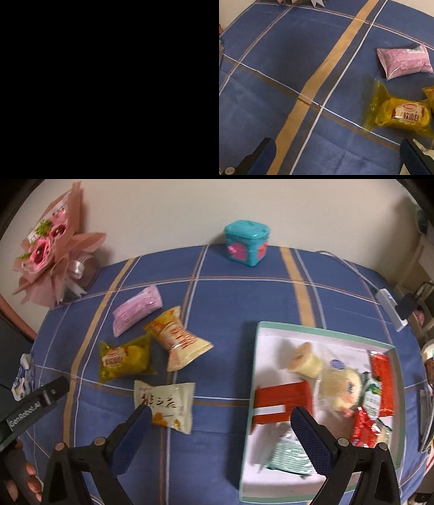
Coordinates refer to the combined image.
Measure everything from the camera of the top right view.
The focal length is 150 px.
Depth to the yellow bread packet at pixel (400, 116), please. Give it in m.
0.170 metres
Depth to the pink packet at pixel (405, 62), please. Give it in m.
0.224 metres
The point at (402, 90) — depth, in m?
0.233 metres
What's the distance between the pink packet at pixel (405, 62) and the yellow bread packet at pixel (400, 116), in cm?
10.4 centimetres
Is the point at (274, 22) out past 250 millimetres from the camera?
yes
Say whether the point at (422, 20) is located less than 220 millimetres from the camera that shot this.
no
